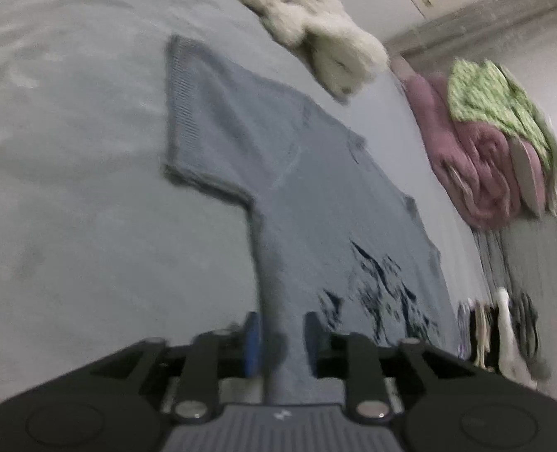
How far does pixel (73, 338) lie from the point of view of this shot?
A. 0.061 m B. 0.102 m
B.
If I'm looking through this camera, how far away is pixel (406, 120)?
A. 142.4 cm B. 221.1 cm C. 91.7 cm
C.
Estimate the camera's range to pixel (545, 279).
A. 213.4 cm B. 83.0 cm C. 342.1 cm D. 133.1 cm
B.
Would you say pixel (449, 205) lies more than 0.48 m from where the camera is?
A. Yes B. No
A.
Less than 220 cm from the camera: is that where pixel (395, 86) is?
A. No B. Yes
B.
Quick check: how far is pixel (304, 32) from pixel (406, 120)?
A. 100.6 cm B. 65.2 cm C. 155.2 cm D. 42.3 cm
B.
